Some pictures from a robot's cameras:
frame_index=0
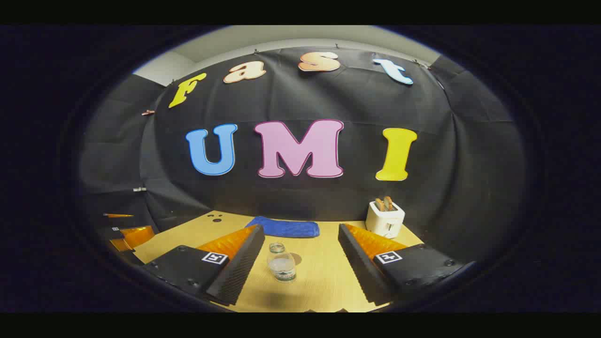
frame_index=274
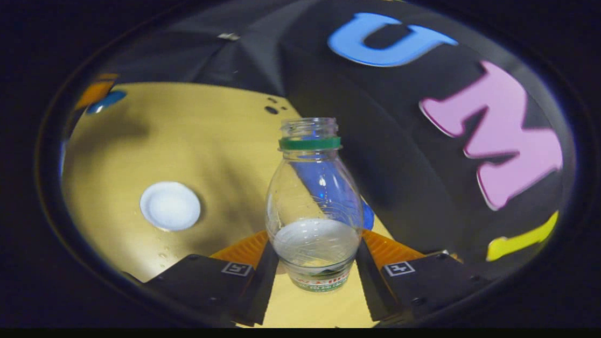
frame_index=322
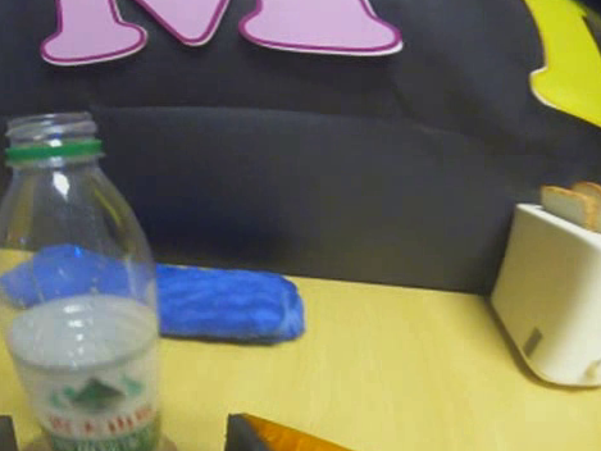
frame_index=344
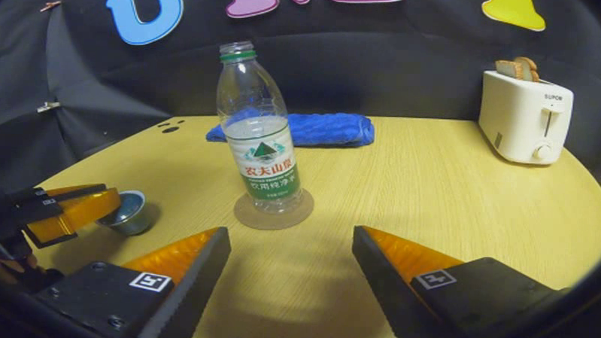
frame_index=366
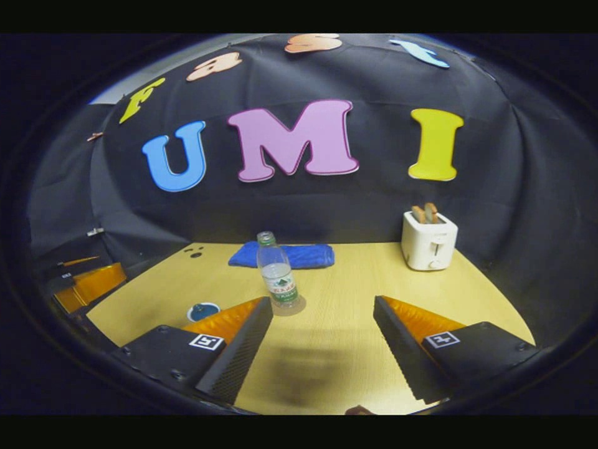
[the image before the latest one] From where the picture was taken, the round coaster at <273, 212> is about 26.7cm away.
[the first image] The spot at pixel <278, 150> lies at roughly 64.8cm from the camera.
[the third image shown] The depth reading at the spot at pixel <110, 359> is 13.5cm.
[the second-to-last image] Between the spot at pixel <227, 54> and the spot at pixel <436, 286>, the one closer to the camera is the spot at pixel <436, 286>.
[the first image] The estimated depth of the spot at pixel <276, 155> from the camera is 65.8cm.
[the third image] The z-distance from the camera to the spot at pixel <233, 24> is 41.2cm.
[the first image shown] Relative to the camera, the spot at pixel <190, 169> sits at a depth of 73.1cm.
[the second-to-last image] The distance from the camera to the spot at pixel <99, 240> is 23.1cm.
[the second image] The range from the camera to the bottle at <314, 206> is 9.0cm.
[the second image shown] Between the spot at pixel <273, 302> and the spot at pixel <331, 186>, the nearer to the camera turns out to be the spot at pixel <331, 186>.
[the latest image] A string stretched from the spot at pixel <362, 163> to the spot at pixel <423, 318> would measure 62.1cm.
